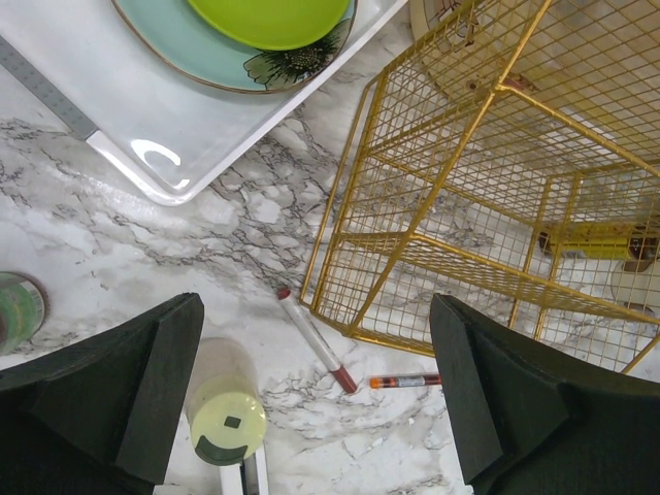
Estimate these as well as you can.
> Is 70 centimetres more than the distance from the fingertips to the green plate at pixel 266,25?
yes
